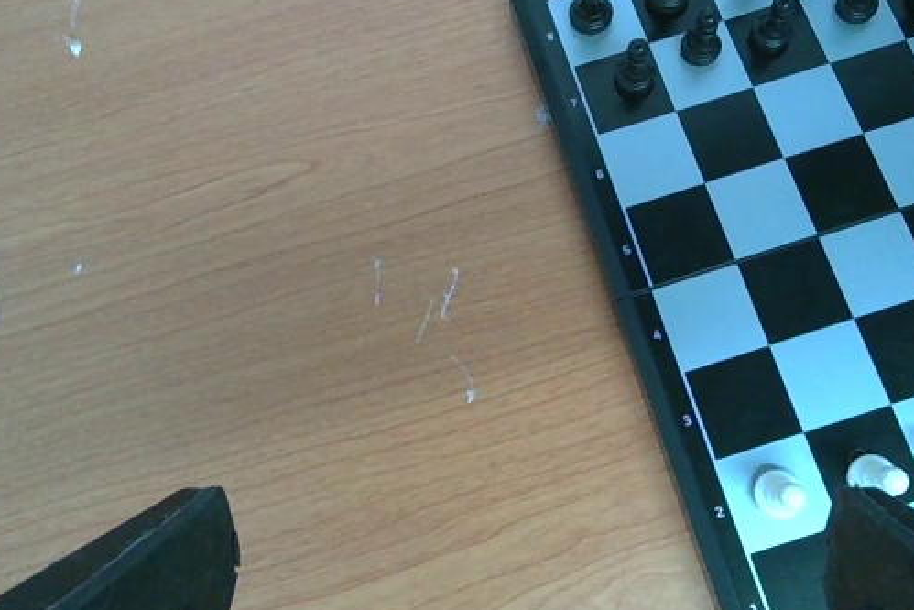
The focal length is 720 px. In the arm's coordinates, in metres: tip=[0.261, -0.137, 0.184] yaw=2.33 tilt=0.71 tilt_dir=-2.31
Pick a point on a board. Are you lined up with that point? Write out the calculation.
Board: at (678, 436)
Where the gripper would land if lowered vertically: (559, 499)
Offset right in the picture ≈ 0.041 m
Offset up in the picture ≈ 0.022 m
Picture right, in the arm's axes = (cos(yaw), sin(yaw)) = (cos(2.33), sin(2.33)) = (-0.688, 0.725)
Picture up, in the arm's axes = (-sin(yaw), cos(yaw)) = (-0.725, -0.688)
Move = offset right × picture right + offset up × picture up = 0.041 × (-0.688, 0.725) + 0.022 × (-0.725, -0.688) = (-0.044, 0.015) m
New position = tip + move = (0.261, -0.137) + (-0.044, 0.015) = (0.217, -0.122) m
Distance to move = √((-0.044)² + 0.015²) = 0.046 m
Lined up (within 0.02 m)? 0.046 ≥ 0.02, so no
